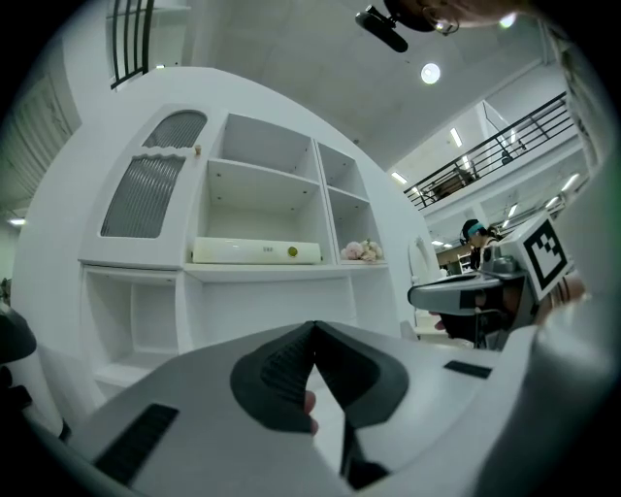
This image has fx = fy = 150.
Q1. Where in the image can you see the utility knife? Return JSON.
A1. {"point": null}

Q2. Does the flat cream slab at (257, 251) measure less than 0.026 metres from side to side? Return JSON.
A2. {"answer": false}

